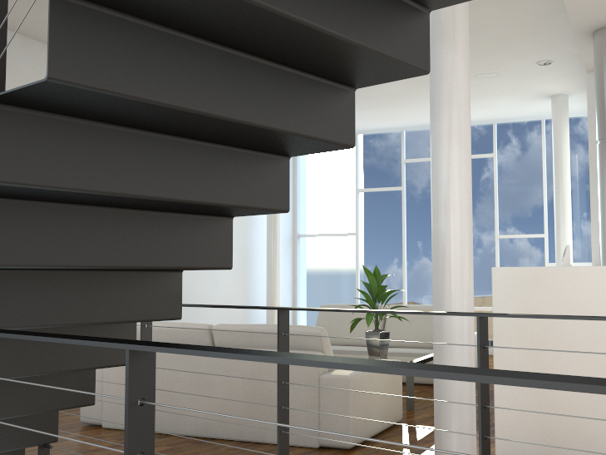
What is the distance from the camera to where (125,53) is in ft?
4.88

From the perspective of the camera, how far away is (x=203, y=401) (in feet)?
12.3

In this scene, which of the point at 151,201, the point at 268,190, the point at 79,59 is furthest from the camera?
the point at 268,190

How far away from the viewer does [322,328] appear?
11.7ft

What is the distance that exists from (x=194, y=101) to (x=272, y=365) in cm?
219

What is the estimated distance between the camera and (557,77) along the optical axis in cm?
586

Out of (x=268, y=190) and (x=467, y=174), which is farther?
(x=467, y=174)

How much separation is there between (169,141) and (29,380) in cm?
121

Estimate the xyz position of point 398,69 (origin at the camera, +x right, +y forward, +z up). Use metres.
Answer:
(0.24, 1.86, 0.40)

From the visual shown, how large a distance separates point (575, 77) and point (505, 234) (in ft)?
7.01

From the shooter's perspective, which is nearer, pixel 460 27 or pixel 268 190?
pixel 268 190

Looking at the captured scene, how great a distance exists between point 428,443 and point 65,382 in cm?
174

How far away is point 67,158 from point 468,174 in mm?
1480

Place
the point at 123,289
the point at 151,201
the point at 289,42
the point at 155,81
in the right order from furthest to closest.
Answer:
the point at 123,289 > the point at 151,201 > the point at 289,42 > the point at 155,81

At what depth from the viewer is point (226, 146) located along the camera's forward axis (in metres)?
2.01

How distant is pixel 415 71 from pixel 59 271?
1159mm

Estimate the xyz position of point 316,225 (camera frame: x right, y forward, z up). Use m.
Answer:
(0.16, 8.48, 0.03)

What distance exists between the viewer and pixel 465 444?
8.35 ft

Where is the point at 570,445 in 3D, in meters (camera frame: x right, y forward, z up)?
(1.12, 3.04, -0.91)

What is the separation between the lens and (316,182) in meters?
8.51

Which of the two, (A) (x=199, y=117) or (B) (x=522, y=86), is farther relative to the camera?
(B) (x=522, y=86)

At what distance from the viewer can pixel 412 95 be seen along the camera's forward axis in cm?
647

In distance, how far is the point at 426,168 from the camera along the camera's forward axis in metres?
7.96
